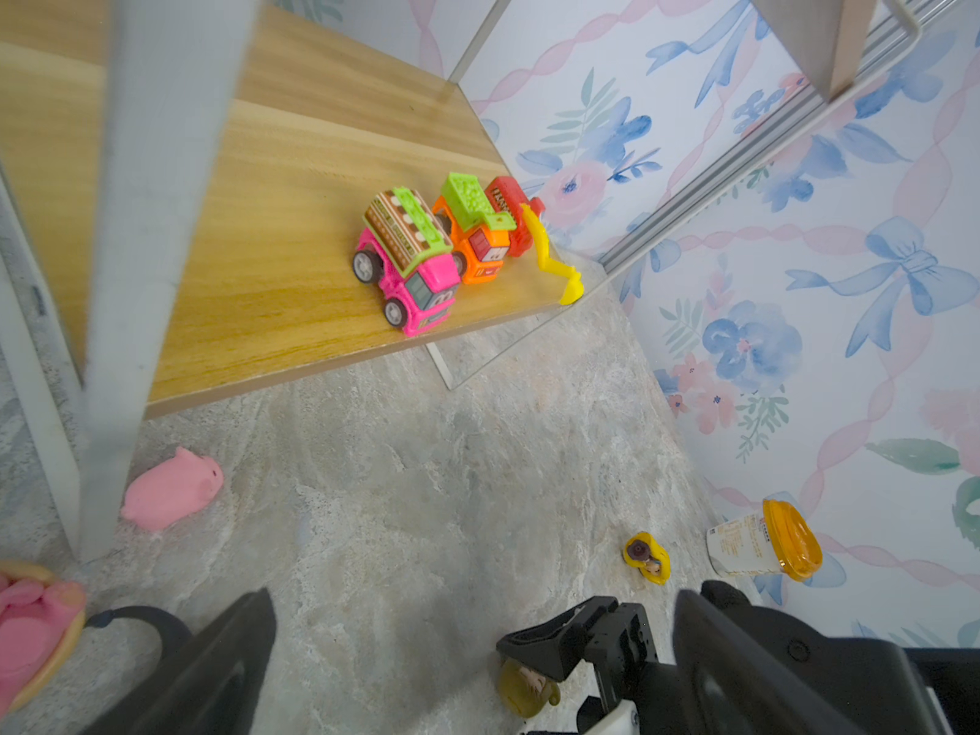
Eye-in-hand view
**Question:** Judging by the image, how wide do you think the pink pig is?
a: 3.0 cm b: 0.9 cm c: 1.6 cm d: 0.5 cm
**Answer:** a

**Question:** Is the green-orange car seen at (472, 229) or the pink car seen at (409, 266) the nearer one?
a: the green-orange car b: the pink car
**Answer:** b

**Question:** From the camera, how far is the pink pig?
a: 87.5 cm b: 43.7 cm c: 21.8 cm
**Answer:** c

